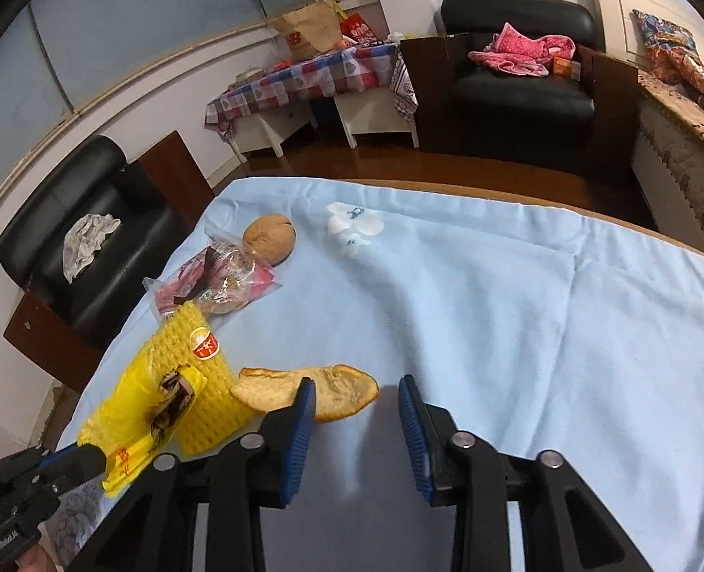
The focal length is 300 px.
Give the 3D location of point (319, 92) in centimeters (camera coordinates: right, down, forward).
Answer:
(-16.1, -93.4, 121.9)

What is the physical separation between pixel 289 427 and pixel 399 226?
14.5cm

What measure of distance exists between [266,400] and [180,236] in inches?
39.16

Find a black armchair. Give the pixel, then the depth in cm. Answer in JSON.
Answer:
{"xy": [521, 87], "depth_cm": 78.2}

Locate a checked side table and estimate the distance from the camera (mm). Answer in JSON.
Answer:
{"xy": [312, 77], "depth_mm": 1156}

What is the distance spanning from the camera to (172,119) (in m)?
1.371

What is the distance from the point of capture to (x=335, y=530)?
95 millimetres

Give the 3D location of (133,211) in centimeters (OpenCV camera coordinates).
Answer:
(-92.2, -33.4, 99.3)

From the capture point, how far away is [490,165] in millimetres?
1065

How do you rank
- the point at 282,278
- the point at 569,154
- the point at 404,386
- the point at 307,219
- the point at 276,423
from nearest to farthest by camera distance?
1. the point at 276,423
2. the point at 404,386
3. the point at 282,278
4. the point at 307,219
5. the point at 569,154

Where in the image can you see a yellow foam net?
(200,369)

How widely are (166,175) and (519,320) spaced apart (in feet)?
3.563

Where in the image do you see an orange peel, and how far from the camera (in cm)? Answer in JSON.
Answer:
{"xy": [341, 393], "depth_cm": 12.4}

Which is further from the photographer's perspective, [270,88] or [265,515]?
[270,88]

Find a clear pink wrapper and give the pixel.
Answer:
[215, 287]

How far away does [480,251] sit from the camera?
0.536 feet

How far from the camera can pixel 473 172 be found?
1066 millimetres

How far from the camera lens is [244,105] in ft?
4.715

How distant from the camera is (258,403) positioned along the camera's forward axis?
0.422 ft

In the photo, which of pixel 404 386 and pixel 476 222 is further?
pixel 476 222

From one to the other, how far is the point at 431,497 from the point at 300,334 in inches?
4.77

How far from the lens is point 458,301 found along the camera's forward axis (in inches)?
5.90

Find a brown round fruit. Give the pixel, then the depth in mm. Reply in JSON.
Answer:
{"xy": [269, 231], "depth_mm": 196}
